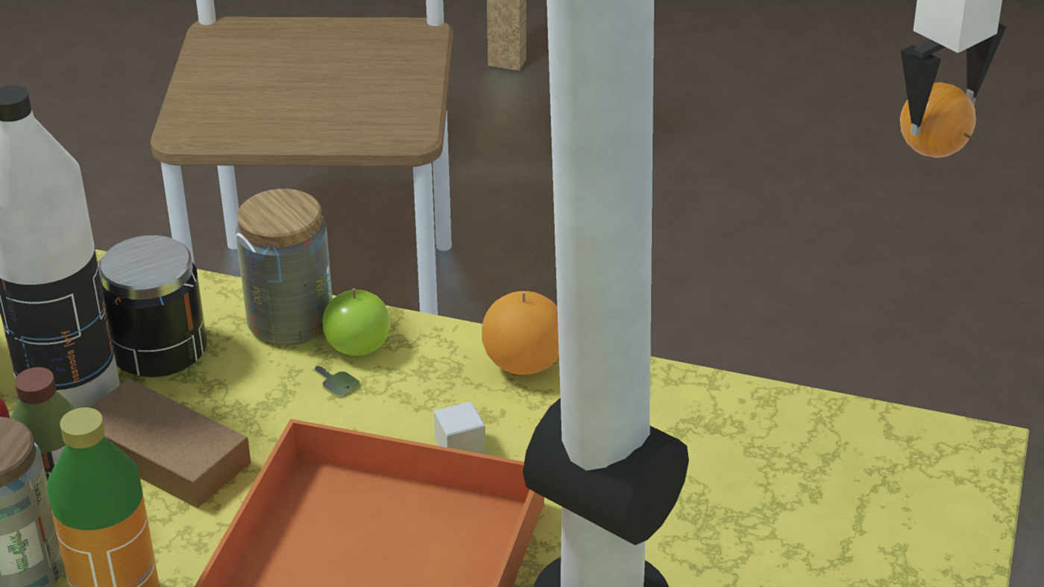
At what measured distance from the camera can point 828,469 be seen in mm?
1523

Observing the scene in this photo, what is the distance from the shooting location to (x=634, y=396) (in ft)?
3.953

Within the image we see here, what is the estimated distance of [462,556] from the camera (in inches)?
56.67

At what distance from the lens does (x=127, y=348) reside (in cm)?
160.1

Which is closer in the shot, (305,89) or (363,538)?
(363,538)

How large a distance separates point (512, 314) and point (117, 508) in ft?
1.392

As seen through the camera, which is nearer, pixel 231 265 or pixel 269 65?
pixel 269 65

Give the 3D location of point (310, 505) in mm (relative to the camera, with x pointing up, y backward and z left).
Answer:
(-177, -1487, 176)

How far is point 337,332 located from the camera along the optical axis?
161.5 centimetres

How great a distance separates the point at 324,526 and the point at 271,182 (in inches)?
79.24

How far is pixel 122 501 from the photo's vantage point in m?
1.307

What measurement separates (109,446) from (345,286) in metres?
1.849

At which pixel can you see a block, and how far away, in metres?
[460, 428], 1.515 metres

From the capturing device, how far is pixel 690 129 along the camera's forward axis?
355.8 cm

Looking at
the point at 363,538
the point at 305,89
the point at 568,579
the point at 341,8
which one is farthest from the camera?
the point at 341,8

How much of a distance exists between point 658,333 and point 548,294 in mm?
217

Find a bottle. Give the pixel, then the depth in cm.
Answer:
(49,261), 146.9 cm

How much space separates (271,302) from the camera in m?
1.625

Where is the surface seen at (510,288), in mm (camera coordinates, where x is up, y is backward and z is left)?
(9, -3143, 20)
